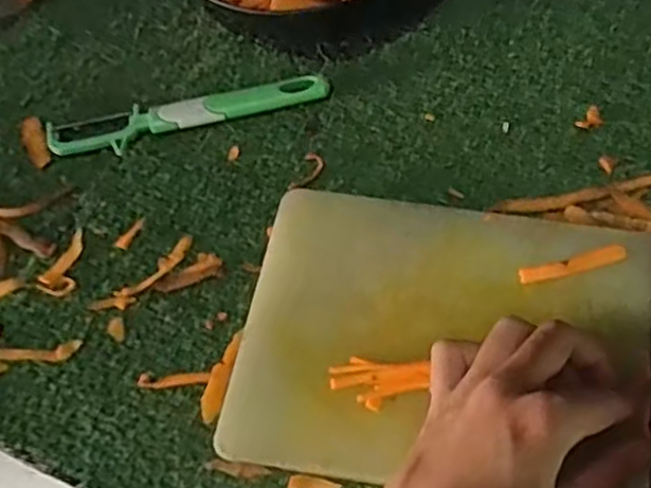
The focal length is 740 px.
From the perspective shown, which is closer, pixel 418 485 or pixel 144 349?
pixel 418 485

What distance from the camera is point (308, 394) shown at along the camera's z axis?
1.202 ft

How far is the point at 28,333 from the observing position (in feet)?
1.338

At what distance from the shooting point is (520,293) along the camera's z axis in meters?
0.377

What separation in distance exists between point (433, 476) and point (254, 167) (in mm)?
223

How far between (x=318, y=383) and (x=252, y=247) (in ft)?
0.309

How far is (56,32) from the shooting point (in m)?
0.530

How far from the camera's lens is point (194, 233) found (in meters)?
0.431

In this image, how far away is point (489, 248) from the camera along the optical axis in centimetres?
39.2

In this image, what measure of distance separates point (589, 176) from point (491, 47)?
116 mm

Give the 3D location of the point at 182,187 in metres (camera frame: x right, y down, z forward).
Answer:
(-0.084, -0.034, 0.448)

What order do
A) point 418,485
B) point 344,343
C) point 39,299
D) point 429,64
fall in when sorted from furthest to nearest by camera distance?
1. point 429,64
2. point 39,299
3. point 344,343
4. point 418,485

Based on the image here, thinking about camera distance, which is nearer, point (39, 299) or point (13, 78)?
point (39, 299)

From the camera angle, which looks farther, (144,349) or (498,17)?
(498,17)

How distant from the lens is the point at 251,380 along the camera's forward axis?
0.373 m

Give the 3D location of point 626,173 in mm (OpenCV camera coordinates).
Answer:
(173, -41, 413)

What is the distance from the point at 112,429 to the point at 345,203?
0.161 meters

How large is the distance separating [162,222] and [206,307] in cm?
6.3

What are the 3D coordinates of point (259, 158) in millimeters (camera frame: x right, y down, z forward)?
(-39, -52, 454)

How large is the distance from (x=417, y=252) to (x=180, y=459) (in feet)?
0.506

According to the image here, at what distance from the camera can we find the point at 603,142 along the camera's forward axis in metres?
0.425

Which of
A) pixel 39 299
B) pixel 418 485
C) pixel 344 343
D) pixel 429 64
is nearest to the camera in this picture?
pixel 418 485

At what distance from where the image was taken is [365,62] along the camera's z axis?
481 mm
